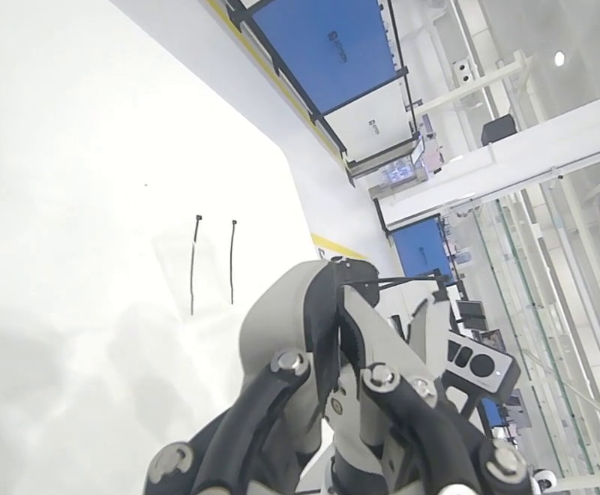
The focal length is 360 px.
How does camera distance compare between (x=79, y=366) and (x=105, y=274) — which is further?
(x=105, y=274)

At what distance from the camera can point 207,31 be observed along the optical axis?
1769 millimetres

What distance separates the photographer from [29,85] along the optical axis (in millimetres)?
284

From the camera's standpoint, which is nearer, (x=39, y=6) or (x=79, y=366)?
(x=79, y=366)

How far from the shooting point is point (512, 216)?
13.267 feet

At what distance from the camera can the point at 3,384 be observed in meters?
0.203

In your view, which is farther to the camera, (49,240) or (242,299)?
(242,299)

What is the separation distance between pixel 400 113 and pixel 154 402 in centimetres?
311.6

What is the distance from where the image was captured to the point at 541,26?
11.065ft

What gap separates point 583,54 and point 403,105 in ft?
5.637

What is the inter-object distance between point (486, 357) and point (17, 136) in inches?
14.49

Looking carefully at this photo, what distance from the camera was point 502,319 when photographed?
4226 millimetres

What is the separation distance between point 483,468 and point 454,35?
4695 millimetres

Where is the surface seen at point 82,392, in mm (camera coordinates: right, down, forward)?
(-149, 99, 242)

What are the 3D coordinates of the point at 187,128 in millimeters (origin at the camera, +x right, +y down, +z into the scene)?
(-137, -145, 459)

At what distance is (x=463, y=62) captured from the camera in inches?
148.56

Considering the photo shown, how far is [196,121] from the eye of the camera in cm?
48.2

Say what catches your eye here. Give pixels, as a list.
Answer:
- thin black zip tie (406, 280)
